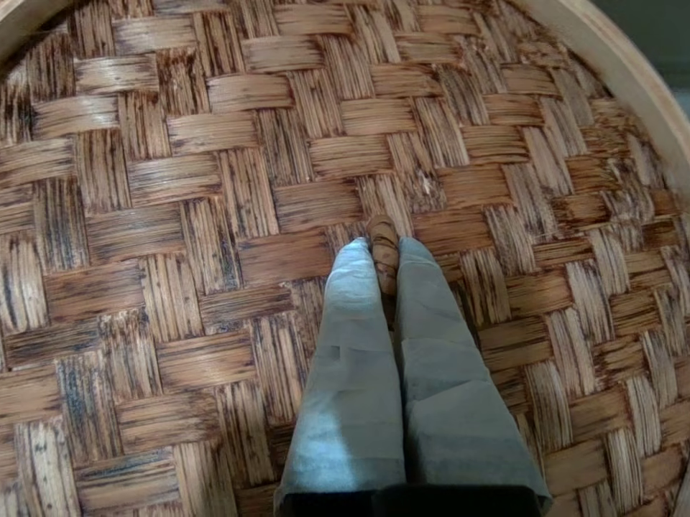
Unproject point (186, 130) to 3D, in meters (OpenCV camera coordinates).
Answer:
(-0.053, -0.043, 0.153)

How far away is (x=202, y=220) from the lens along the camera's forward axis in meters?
0.150

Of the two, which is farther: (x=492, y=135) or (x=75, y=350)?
(x=492, y=135)

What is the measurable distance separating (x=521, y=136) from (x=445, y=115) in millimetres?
31

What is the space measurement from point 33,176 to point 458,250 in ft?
0.463

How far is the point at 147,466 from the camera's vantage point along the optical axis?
13.6 centimetres

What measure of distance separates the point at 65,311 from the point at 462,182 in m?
0.137

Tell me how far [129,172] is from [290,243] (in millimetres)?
56

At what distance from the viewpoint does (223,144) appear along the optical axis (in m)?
0.155

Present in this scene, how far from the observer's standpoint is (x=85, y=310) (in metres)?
0.140

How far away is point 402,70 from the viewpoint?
0.172m

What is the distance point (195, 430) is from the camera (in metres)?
0.139

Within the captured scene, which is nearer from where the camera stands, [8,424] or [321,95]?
[8,424]

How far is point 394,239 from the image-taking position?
152 mm

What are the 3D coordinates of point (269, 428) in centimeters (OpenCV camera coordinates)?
(-2.3, 5.2, 14.1)

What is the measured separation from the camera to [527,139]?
6.92 inches

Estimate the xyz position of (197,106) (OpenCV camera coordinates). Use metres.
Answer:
(-0.050, -0.051, 0.156)

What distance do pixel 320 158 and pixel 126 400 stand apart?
0.098m

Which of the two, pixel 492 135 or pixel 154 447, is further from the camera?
pixel 492 135

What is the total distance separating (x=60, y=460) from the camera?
0.133 meters

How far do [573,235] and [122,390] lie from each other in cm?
16.3
